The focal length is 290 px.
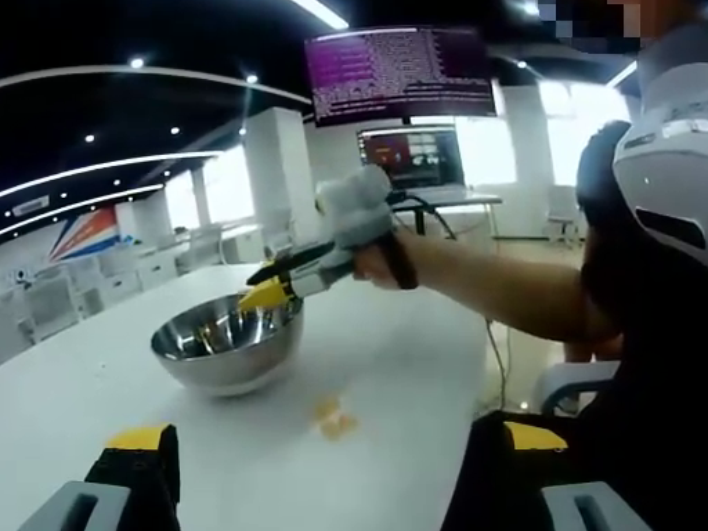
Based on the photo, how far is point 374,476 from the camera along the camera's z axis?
0.188m

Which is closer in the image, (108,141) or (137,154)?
(108,141)

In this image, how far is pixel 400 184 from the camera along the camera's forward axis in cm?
93.5

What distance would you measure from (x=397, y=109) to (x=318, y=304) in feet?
2.207

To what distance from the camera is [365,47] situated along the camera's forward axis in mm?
773

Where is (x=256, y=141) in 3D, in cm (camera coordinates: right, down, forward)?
(-153.3, -202.5, 425.4)

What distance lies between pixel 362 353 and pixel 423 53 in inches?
37.20

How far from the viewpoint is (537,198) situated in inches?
151.51

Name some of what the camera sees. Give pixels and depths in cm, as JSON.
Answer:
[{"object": "monitor", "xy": [400, 73], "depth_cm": 80.3}]

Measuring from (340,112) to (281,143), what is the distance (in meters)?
3.663

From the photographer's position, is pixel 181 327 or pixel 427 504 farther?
pixel 181 327

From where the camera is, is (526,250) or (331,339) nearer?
(331,339)

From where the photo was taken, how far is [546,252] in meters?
3.391

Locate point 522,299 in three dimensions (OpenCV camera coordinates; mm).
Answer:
(191, 34, 292)

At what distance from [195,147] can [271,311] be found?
5725 mm

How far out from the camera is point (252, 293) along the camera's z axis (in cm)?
31.1

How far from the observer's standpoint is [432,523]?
0.448 feet

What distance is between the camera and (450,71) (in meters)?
0.788
